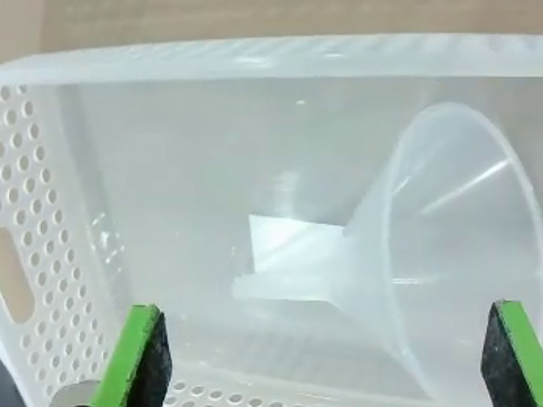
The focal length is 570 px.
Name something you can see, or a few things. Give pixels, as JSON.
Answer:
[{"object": "clear funnel", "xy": [451, 235]}]

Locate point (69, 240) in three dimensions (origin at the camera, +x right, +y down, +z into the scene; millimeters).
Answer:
(-110, 21, 296)

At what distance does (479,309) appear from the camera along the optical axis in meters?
0.239

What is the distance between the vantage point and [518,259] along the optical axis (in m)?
0.221

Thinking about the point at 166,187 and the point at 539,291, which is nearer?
the point at 539,291

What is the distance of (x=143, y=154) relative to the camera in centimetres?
26.6

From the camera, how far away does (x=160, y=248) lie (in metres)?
0.290

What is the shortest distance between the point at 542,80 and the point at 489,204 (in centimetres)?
5.5

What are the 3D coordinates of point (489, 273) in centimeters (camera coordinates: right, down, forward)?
(9.2, 3.1, 22.9)

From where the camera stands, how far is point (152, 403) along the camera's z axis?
0.397 ft

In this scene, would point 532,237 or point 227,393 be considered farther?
point 227,393

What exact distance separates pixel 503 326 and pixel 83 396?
0.094 metres

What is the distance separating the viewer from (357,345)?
273 millimetres

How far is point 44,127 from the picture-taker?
10.73 inches

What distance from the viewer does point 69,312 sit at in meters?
0.298

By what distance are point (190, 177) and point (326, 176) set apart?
0.066 m

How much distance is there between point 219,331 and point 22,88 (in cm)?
16.2

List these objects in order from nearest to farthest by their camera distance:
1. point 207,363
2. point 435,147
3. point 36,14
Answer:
point 435,147 < point 36,14 < point 207,363
